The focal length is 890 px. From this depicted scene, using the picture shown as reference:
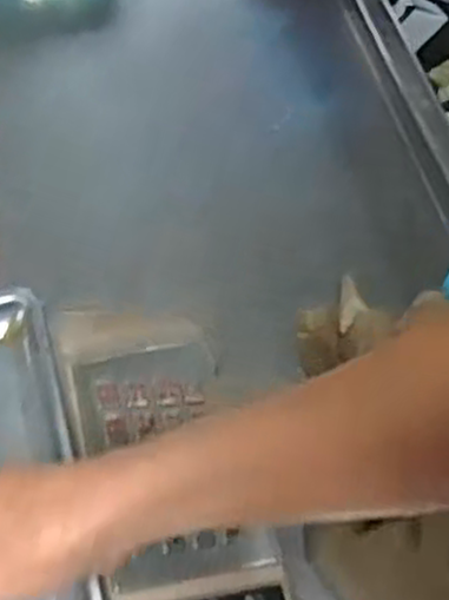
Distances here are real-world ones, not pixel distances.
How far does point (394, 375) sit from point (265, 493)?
0.07m

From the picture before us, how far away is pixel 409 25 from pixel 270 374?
1.24m

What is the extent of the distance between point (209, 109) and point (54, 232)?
0.19 m

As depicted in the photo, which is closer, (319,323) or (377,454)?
(377,454)

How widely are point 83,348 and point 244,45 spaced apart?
1.191 feet

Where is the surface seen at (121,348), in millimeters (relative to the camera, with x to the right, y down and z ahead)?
(-64, 29, 557)

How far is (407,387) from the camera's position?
37.5 cm

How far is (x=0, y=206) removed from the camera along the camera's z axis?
0.66m

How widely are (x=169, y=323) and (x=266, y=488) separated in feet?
0.72

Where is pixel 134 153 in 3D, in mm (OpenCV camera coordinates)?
(-72, -118, 709)

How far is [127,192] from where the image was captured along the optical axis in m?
0.69

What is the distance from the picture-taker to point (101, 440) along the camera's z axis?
1.673ft

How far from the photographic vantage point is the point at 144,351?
56.2cm

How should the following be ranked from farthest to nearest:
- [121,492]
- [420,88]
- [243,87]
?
[243,87]
[420,88]
[121,492]

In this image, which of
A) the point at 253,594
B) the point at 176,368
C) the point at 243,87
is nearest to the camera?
the point at 253,594

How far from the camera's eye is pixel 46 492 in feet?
1.23

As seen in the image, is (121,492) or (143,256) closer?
(121,492)

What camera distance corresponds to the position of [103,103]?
2.355 feet

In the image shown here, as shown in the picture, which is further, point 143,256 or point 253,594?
point 143,256

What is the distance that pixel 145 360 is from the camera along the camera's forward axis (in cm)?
55.7

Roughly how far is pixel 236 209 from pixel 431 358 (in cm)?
34.0

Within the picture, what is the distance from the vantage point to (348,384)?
381 mm

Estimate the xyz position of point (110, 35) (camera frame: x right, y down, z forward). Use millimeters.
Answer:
(-99, -230, 751)
